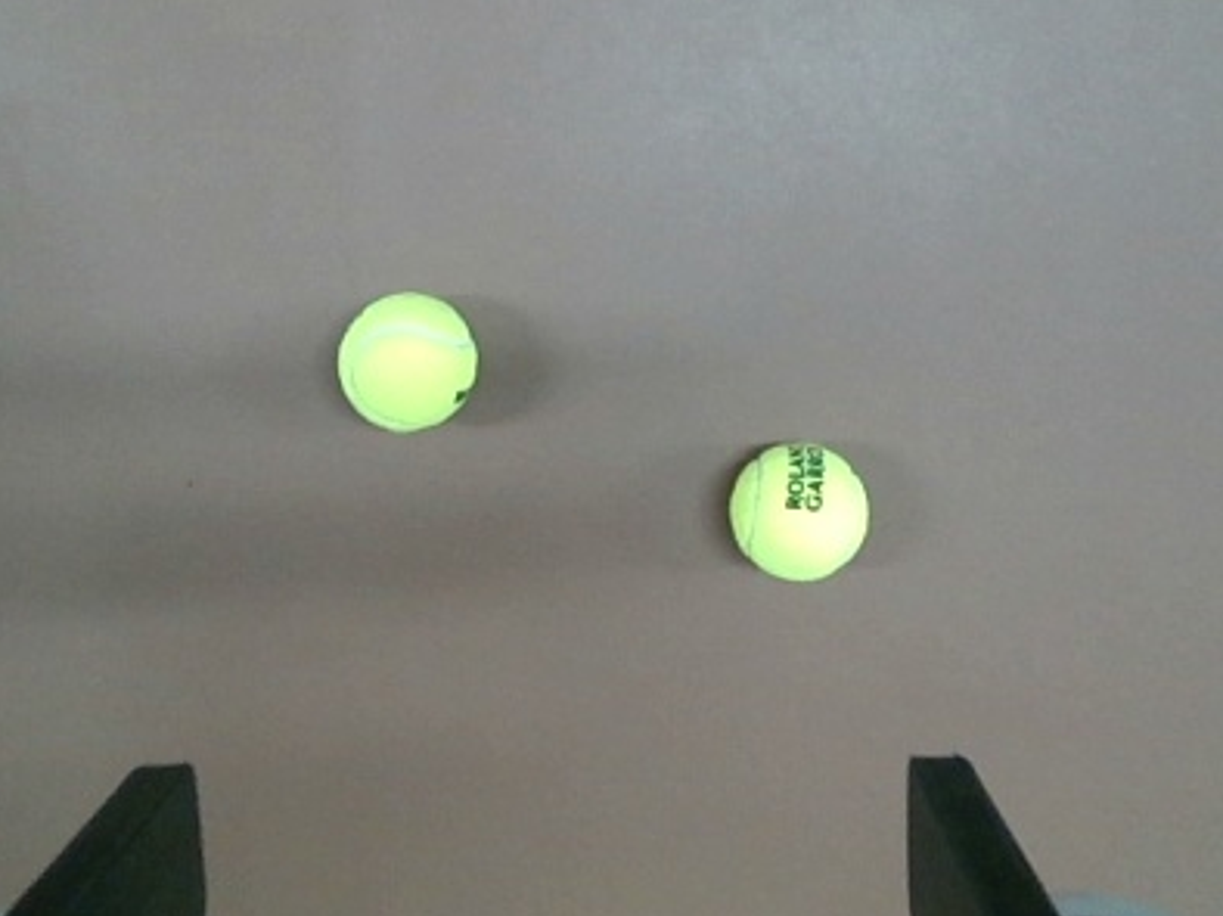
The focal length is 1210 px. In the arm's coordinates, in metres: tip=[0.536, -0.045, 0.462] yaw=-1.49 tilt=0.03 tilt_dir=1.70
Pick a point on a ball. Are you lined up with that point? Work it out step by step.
Ball: at (796, 501)
Where the gripper would land: (631, 351)
Gap right in the picture ≈ 0.080 m
Gap up in the picture ≈ -0.067 m
Picture right, in the arm's axes = (cos(yaw), sin(yaw)) = (cos(-1.49), sin(-1.49)) = (0.081, -0.997)
Picture up, in the arm's axes = (-sin(yaw), cos(yaw)) = (0.997, 0.081)
Move = gap right · picture right + gap up · picture up = 0.080 · (0.081, -0.997) + (-0.067) · (0.997, 0.081) = (-0.060, -0.085) m
New position = tip + move = (0.536, -0.045) + (-0.060, -0.085) = (0.476, -0.130) m
Length of the move = √((-0.060)² + (-0.085)²) = 0.104 m
Lined up (within 0.02 m)? 0.104 ≥ 0.02, so no
